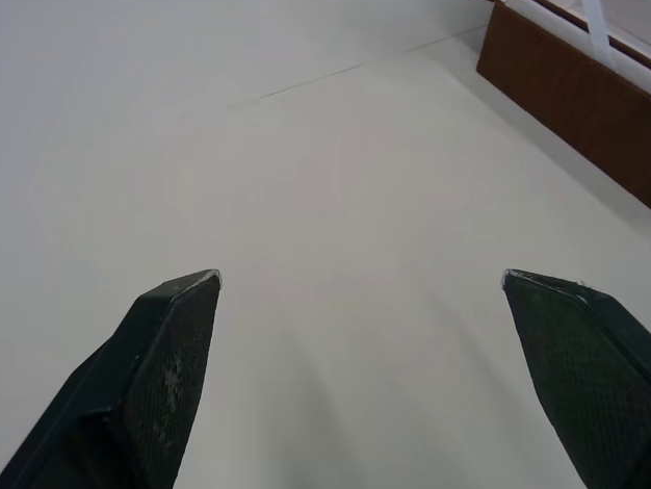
The distance between the lens and the spot at pixel (216, 282) is 9.6 cm.
The spot at pixel (428, 36) has a depth from the camera of 34.6 cm.
Between the spot at pixel (537, 286) and the spot at pixel (609, 428), the lens is nearest to the spot at pixel (609, 428).
